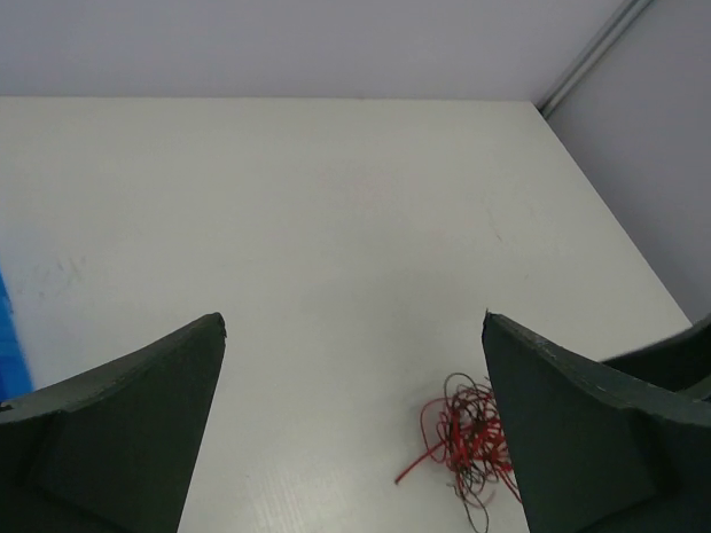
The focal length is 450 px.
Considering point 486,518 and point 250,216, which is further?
point 250,216

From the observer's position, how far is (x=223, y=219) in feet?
1.651

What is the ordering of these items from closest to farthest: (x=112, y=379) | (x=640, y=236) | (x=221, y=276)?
(x=112, y=379) < (x=221, y=276) < (x=640, y=236)

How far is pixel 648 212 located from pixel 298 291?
0.666m

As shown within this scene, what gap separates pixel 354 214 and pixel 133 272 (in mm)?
266

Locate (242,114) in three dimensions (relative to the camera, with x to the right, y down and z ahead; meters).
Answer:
(-0.149, -0.201, 0.596)

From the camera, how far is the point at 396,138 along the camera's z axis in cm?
68.4

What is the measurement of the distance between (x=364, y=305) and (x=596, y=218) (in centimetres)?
49.6

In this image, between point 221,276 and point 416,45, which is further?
point 416,45

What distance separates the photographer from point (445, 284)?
56.9cm

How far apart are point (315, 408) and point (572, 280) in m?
0.443

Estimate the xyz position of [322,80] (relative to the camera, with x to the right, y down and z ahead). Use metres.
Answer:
(-0.047, -0.266, 0.645)

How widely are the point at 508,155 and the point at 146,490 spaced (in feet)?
2.549

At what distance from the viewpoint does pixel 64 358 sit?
1.240 ft

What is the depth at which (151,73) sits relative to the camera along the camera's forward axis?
53.3cm

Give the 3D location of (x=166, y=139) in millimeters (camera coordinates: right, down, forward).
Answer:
(-224, -151, 533)

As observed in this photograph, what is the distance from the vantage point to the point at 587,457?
3.17 inches

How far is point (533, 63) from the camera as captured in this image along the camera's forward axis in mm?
795

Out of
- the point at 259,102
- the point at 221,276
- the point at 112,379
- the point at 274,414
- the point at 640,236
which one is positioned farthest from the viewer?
the point at 640,236

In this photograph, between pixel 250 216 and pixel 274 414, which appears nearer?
pixel 274 414

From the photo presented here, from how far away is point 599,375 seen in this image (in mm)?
91

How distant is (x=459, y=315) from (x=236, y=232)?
282mm

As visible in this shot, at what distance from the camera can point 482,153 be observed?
74.4 cm
